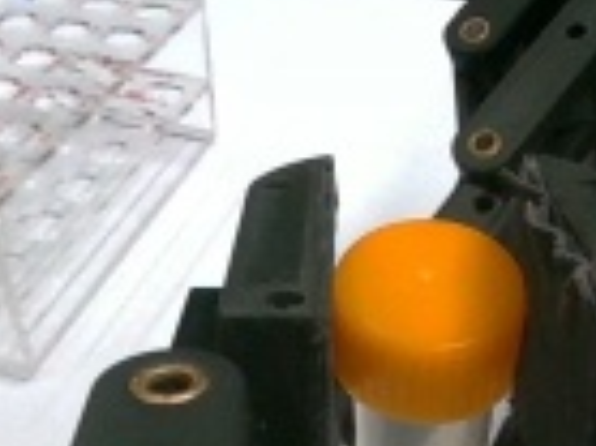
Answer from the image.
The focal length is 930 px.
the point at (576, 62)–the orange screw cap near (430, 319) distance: 7.5 centimeters.
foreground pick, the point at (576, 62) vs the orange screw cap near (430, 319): The orange screw cap near (430, 319).
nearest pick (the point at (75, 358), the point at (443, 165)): The point at (75, 358).
